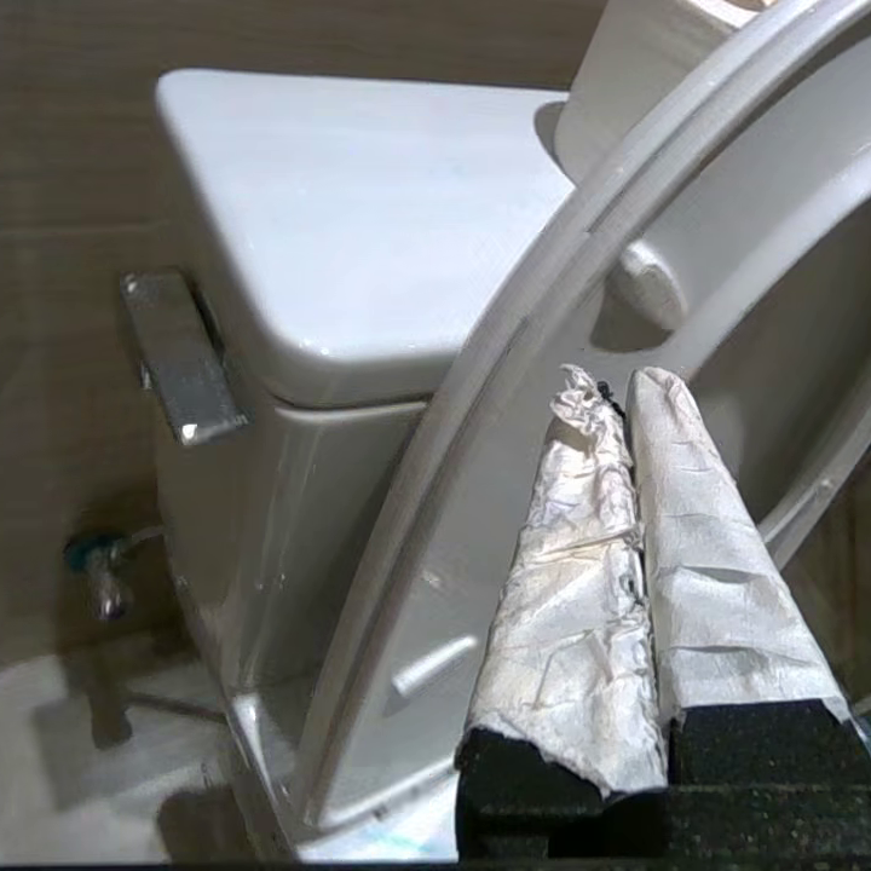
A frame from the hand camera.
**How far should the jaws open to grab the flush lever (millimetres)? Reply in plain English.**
Looks like 27mm.

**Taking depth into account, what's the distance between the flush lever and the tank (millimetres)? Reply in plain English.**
About 82mm, straight-line.

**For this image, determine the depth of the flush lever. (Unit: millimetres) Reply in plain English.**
294mm.

